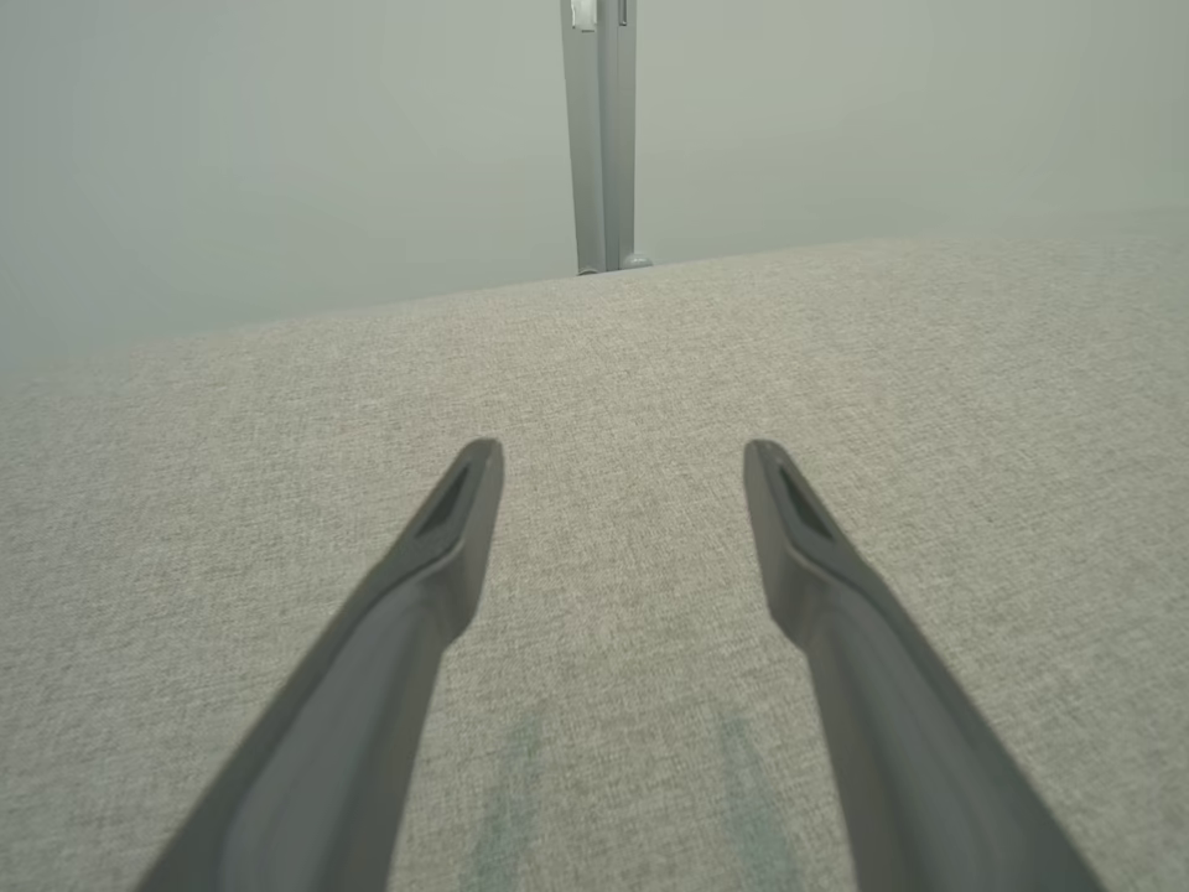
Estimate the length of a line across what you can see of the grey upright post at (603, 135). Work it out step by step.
True size ≈ 7.1 cm
Endpoints: (567, 137), (635, 134)
Size in pixels = √((635 - 567)² + (137 - 134)²) = 68 px
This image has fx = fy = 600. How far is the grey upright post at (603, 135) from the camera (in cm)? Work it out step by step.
Distance = focal length × true size / size in pixels = 600 × 7.1 / 68 = 62.6 cm
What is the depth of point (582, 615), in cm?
16.5
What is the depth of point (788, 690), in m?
0.147
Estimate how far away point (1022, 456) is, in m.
0.209
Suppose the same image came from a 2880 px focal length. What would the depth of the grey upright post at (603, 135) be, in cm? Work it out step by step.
Distance = focal length × true size / size in pixels = 2880 × 7.1 / 68 = 300.7 cm
